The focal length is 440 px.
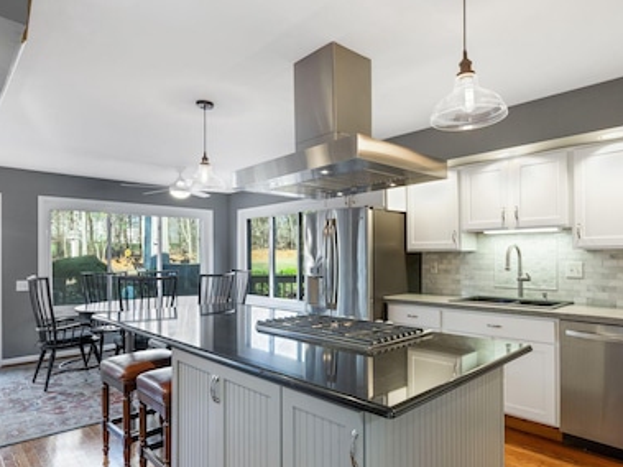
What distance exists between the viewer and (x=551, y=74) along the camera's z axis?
269 centimetres

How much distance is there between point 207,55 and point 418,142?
208 cm

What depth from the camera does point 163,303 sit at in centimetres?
499

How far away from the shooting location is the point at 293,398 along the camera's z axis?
1.53 metres

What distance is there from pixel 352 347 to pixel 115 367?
1.71 metres

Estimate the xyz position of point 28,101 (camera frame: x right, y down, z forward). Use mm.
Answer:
(-2031, -956, 3540)

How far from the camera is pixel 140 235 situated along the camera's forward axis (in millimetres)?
6783

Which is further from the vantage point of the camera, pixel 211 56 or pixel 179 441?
pixel 211 56

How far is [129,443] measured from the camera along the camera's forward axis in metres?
2.73

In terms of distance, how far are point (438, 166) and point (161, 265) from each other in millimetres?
5596

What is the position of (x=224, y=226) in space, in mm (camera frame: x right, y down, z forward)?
(-1409, -106, 7651)

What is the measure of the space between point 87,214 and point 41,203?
0.54m

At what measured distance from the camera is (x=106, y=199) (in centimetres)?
647

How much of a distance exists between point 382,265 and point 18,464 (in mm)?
2950

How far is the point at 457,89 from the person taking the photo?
176 centimetres

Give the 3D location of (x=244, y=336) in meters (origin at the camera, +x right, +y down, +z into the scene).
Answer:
(-0.31, 0.50, 2.17)

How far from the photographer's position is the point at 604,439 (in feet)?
8.51

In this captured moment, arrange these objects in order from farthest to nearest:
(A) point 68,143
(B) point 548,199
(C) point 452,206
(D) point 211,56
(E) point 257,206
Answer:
(E) point 257,206
(A) point 68,143
(C) point 452,206
(B) point 548,199
(D) point 211,56

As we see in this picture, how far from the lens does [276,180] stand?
2.34 m

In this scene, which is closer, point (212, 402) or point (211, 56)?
point (212, 402)

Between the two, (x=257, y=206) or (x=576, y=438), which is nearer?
(x=576, y=438)

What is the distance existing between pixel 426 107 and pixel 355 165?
174 cm

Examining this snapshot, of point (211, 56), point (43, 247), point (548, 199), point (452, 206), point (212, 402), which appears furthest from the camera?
point (43, 247)
